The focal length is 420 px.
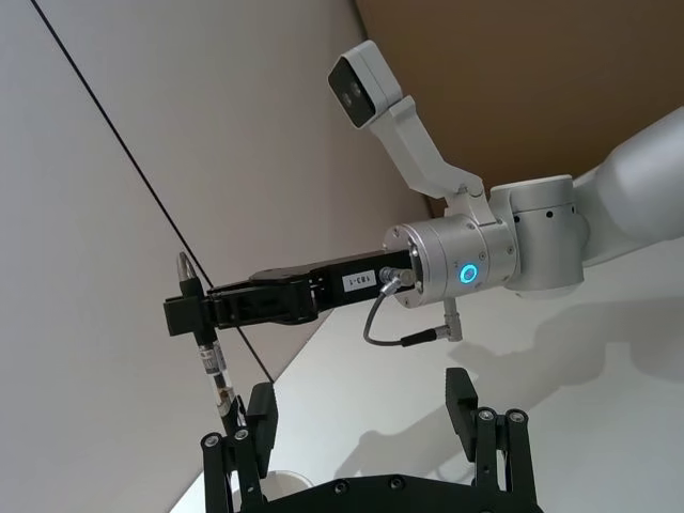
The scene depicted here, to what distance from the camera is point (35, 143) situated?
0.383 metres

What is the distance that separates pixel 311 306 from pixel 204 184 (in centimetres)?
35.3

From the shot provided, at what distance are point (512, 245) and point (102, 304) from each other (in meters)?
0.378

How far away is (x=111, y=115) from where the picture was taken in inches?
17.31

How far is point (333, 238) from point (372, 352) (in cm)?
22.9

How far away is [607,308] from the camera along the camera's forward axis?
43.6cm

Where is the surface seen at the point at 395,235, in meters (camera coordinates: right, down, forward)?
(0.035, -0.010, 0.284)

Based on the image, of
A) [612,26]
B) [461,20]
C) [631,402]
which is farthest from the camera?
[461,20]

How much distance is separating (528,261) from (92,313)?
0.391 meters

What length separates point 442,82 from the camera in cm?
76.4

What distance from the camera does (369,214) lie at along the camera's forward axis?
79.6 centimetres

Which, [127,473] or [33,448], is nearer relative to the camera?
[33,448]

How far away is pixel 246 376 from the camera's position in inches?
21.06

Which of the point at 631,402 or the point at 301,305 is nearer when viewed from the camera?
the point at 301,305

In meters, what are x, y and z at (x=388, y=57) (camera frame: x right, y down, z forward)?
(0.084, -0.366, 0.795)

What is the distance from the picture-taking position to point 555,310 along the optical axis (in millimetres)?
468

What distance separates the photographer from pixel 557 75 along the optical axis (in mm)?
658

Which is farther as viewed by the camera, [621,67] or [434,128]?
[434,128]

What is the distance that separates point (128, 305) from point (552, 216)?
0.399 m

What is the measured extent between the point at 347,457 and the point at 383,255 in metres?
0.247

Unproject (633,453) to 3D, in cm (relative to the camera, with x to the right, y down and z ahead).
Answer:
(20.6, 14.5, 29.7)

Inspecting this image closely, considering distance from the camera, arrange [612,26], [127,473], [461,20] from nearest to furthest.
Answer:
[127,473] → [612,26] → [461,20]

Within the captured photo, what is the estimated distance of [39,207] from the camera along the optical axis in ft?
1.243
